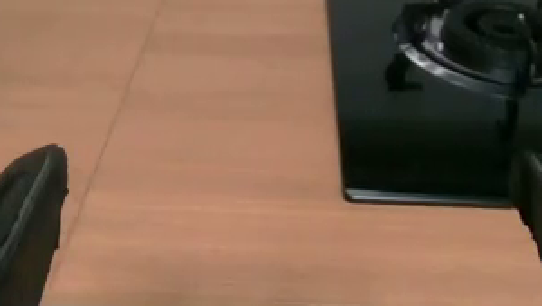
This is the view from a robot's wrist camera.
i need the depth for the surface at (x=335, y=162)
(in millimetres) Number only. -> 459
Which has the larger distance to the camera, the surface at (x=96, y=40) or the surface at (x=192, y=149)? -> surface at (x=96, y=40)
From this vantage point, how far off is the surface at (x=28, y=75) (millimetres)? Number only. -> 538
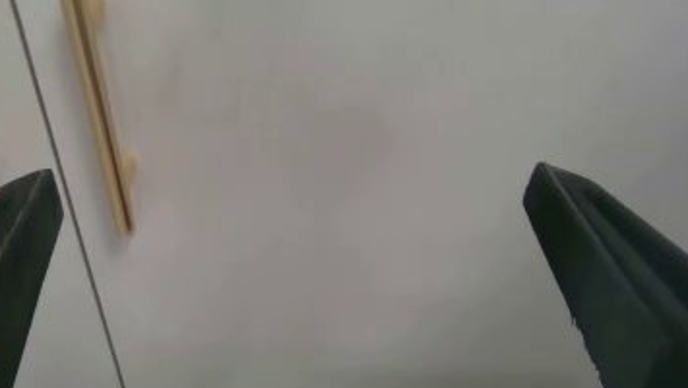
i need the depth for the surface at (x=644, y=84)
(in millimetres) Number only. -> 316
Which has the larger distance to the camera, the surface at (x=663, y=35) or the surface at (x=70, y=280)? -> surface at (x=70, y=280)
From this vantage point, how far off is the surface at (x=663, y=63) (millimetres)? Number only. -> 309
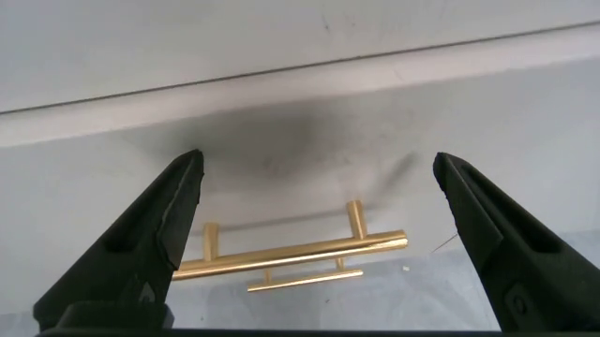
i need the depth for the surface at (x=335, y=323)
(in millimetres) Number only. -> 574
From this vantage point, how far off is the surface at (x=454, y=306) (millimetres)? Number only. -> 574
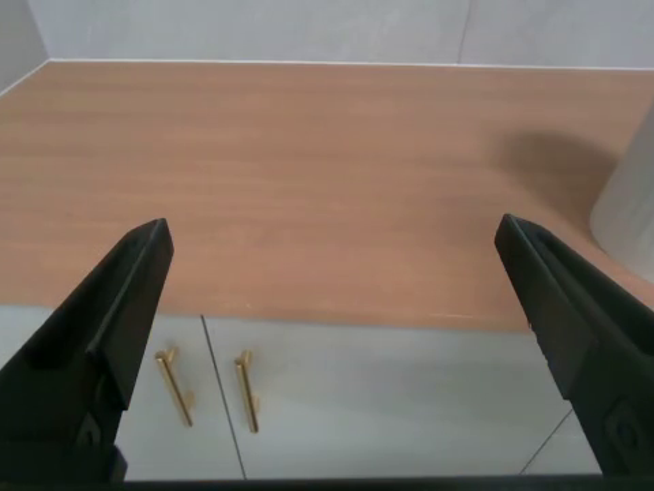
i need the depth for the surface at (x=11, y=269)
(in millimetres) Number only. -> 410
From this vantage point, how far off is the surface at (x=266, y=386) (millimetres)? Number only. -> 489
